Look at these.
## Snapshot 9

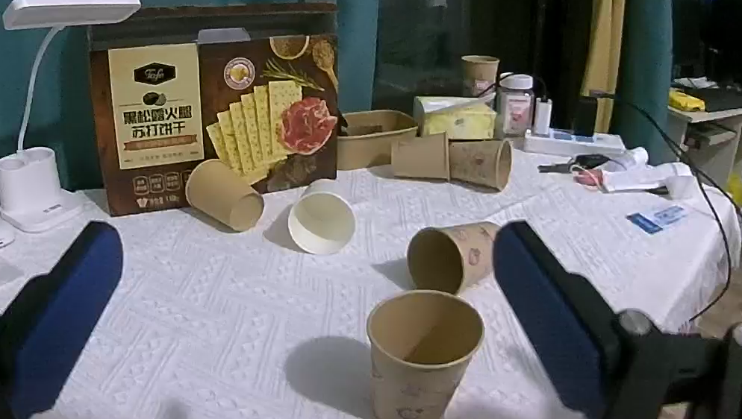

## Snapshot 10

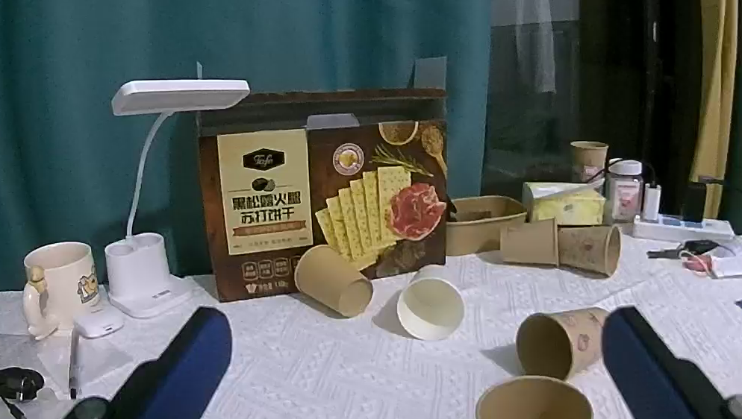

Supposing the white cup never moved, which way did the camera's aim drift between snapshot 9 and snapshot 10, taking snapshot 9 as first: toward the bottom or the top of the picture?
the top
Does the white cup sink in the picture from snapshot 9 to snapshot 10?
yes
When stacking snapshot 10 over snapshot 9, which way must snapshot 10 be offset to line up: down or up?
up
